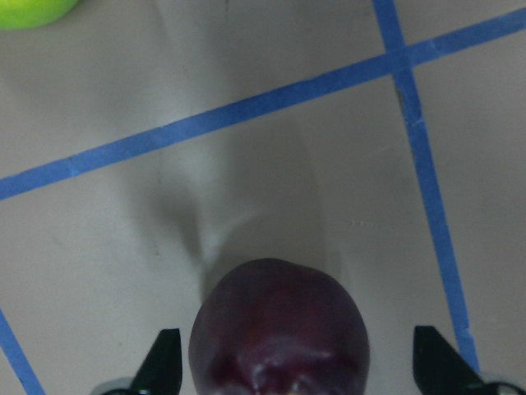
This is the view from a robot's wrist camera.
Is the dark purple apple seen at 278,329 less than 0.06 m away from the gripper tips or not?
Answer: Yes
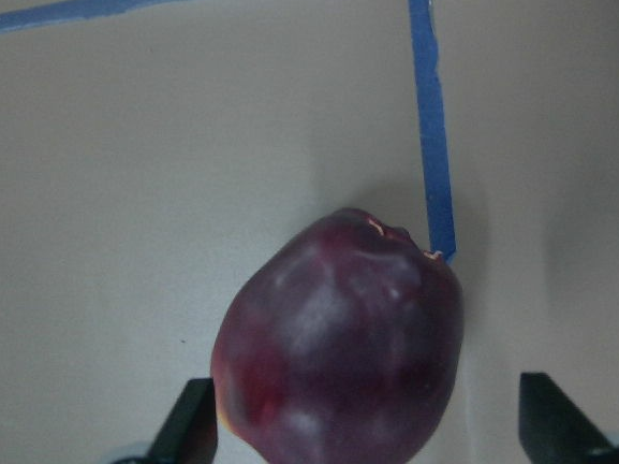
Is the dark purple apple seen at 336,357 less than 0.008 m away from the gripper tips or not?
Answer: No
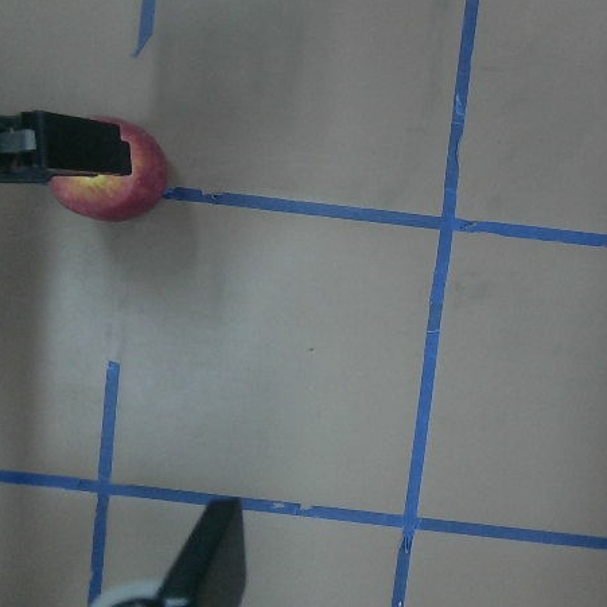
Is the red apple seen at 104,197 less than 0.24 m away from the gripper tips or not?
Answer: No
